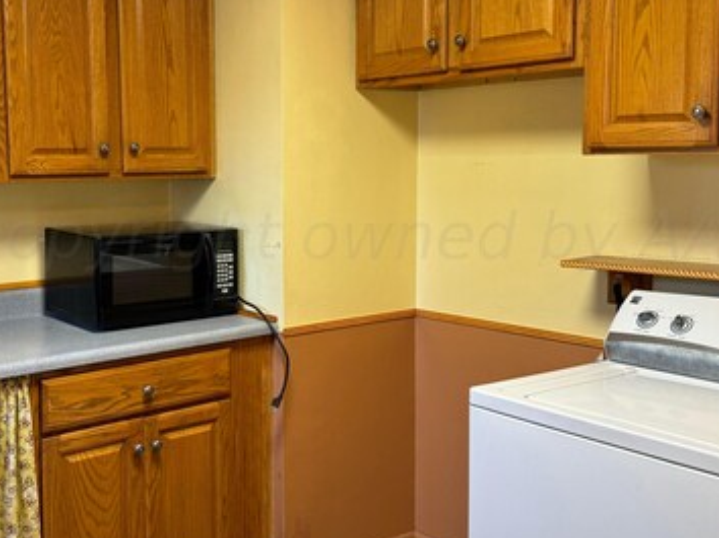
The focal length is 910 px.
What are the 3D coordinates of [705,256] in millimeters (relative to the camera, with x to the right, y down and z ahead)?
(882, -34, 2474)

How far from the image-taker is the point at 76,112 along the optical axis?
2.58m

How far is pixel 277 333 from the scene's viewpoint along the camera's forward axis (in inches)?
109

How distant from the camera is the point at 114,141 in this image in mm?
2672

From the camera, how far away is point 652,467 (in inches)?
68.8

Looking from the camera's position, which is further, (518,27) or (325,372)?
(325,372)

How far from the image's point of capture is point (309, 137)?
2774 millimetres

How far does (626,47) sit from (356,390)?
1.37 m

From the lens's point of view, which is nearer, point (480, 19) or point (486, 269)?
point (480, 19)

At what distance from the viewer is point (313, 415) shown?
2.90m

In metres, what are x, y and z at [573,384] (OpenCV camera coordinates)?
(0.47, 0.26, 2.13)

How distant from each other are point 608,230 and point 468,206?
493 mm

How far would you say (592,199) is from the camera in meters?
2.70

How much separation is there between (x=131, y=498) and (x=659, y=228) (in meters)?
1.62

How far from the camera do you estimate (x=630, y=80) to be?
222cm

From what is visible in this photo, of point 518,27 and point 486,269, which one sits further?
point 486,269

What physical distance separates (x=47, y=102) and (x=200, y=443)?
3.58ft

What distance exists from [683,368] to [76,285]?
1.65m

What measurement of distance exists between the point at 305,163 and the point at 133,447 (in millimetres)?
984

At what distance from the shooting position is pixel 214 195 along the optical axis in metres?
2.98

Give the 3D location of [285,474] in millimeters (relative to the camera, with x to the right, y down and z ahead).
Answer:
(-233, 637, 2845)
